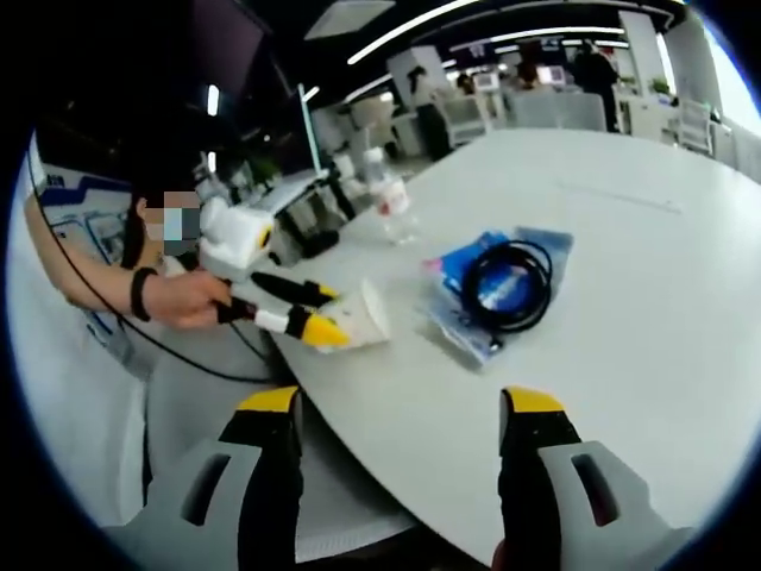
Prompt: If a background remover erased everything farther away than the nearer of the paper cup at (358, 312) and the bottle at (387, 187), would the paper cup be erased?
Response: no

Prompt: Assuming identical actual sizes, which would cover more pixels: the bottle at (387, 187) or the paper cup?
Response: the paper cup

